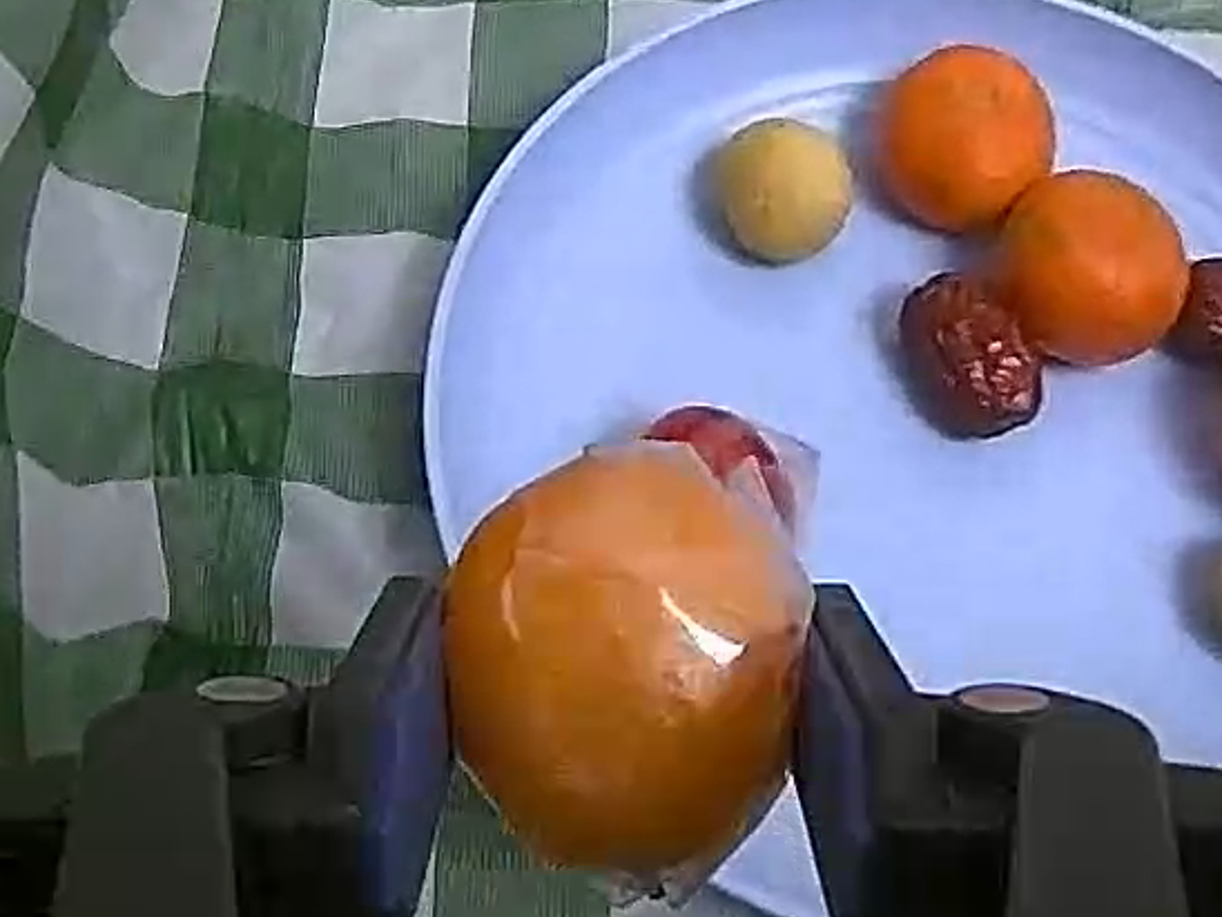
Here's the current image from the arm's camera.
the yellow fruit seen at (783,184) width, estimated: 2.6 cm
range the light blue plate seen at (1042,556) to the orange seen at (1093,253): 5.8 cm
the light blue plate depth (from camera): 29.7 cm
